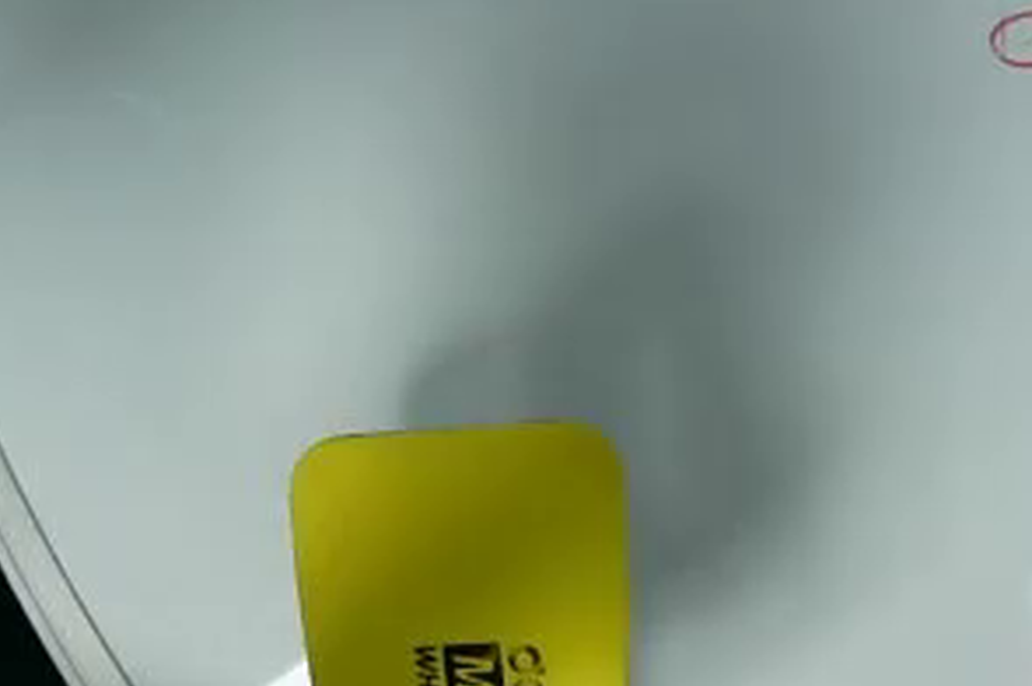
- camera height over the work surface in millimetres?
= 169
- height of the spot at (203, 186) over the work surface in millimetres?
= 0
